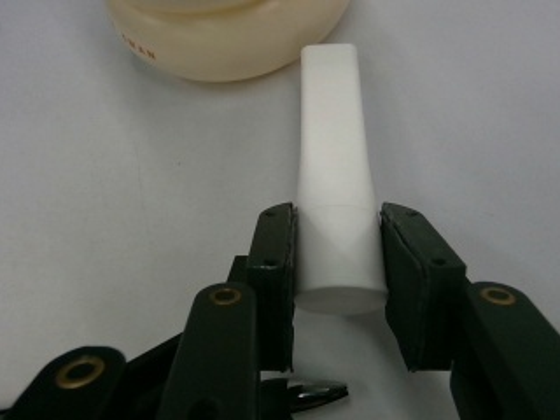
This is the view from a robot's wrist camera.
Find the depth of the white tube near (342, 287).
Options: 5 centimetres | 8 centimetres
8 centimetres

